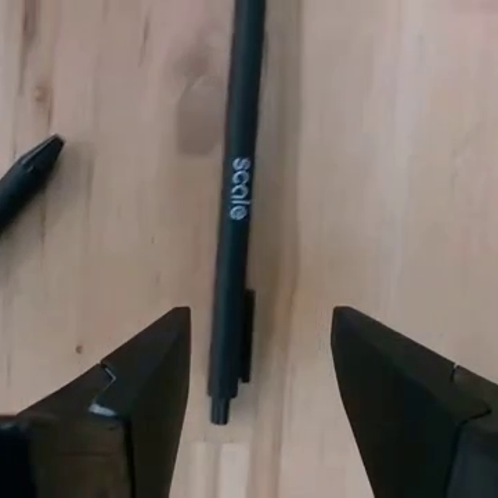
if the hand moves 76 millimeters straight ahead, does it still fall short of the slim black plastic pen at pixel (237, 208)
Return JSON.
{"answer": false}

